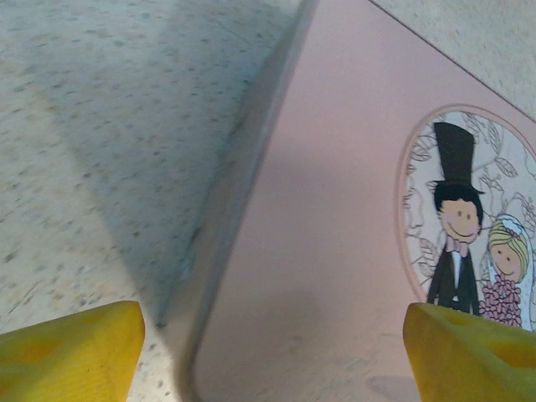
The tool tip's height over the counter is 4 inches.
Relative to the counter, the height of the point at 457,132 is 3 inches.
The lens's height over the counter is 7 inches.
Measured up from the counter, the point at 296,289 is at 3 inches.
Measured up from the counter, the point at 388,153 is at 3 inches.
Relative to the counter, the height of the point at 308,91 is 3 inches.
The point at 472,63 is 0 inches above the counter.
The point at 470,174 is 3 inches above the counter.
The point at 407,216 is 3 inches above the counter.
